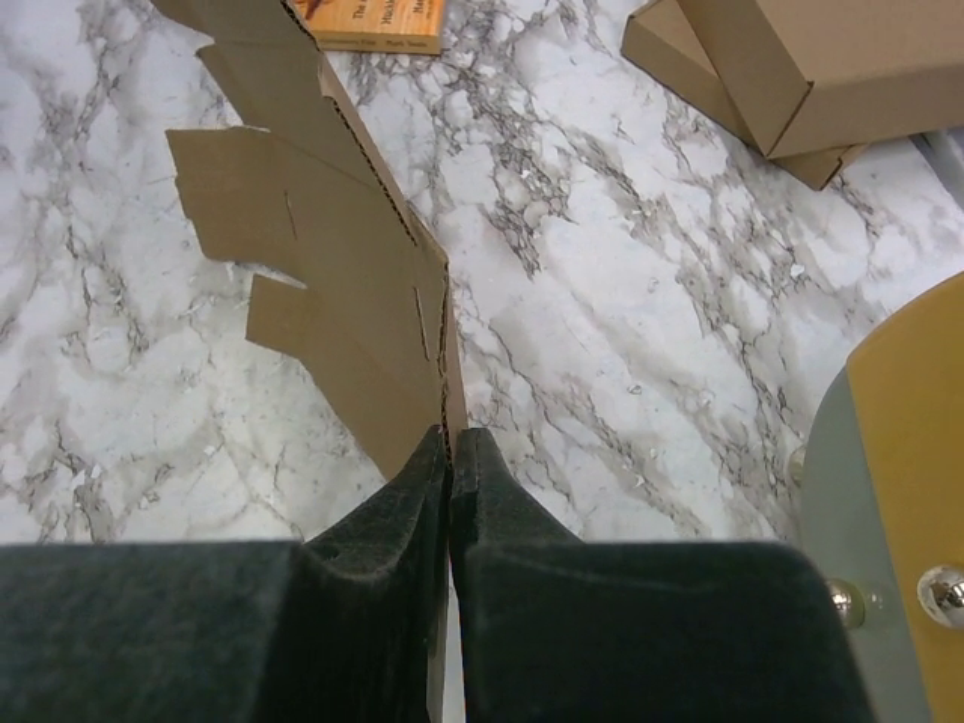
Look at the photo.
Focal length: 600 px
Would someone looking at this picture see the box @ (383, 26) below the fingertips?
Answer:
No.
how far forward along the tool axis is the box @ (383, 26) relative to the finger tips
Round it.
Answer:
44 cm.
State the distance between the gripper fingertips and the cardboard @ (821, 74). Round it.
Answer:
35 cm.
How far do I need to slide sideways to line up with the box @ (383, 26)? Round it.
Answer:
7 cm to the left.
